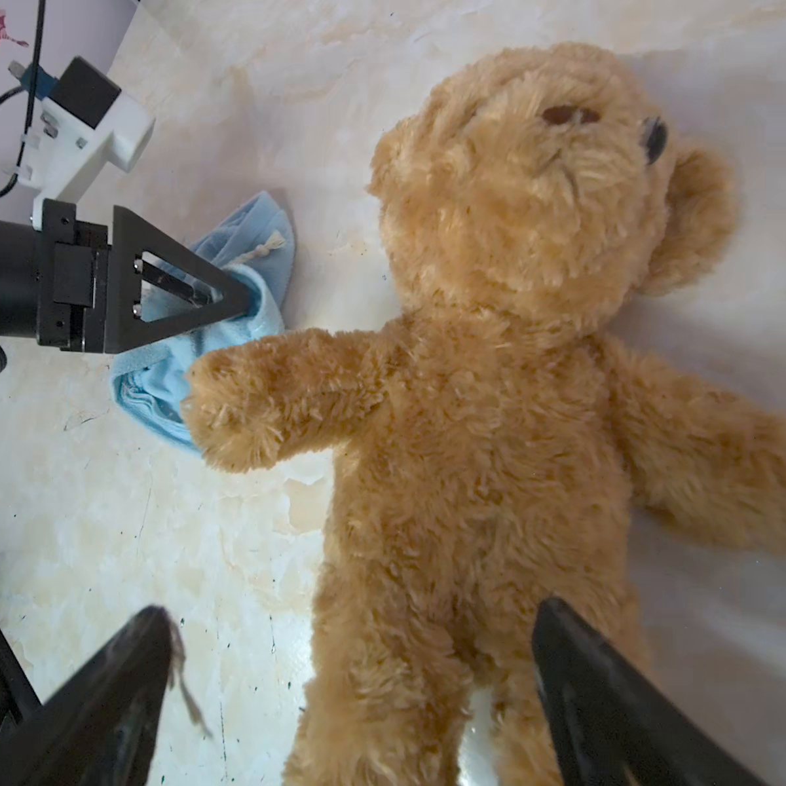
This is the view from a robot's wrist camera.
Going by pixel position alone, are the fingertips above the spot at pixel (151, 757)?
yes
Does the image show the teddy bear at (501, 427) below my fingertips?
no
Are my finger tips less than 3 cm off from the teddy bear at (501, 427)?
no
